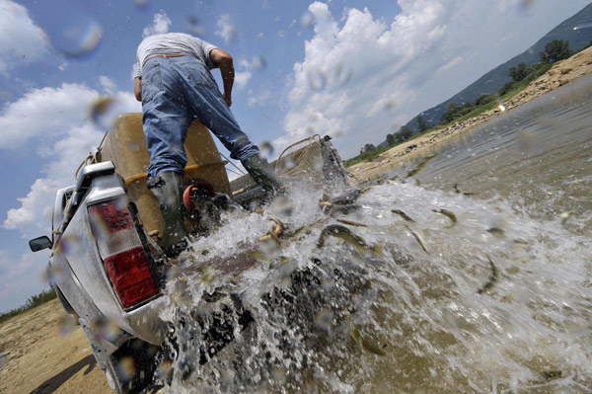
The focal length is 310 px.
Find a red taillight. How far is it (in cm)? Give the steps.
Position in the image: (122, 253)
Edge pixels: (103, 202), (141, 301)
Span in the image = sqrt((141 - 103)**2 + (301 - 202)**2) = 106 px
True span ~ 36.3 cm
Depth = focal length * true span / span in the image = 310 * 36.3 / 106 = 106.2 cm
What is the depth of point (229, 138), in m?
1.835
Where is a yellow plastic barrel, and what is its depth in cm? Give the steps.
Position in the image: (139, 160)
Edge pixels: (100, 155), (226, 174)
Span in the image = sqrt((226 - 100)**2 + (174 - 155)**2) = 127 px
True span ~ 80.2 cm
Depth = focal length * true span / span in the image = 310 * 80.2 / 127 = 195.8 cm
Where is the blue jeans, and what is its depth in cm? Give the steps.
Position in the image: (180, 110)
Edge pixels: (150, 59), (235, 159)
Span in the image = sqrt((235 - 150)**2 + (159 - 59)**2) = 131 px
True span ~ 72.0 cm
Depth = focal length * true span / span in the image = 310 * 72.0 / 131 = 170.4 cm
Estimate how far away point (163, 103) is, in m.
1.663
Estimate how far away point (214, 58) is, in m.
2.034
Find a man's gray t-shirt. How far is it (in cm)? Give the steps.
Position in the image: (173, 47)
Edge pixels: (136, 51), (215, 45)
Span in the image = sqrt((215 - 136)**2 + (51 - 45)**2) = 79 px
True span ~ 47.8 cm
Depth = focal length * true span / span in the image = 310 * 47.8 / 79 = 187.6 cm
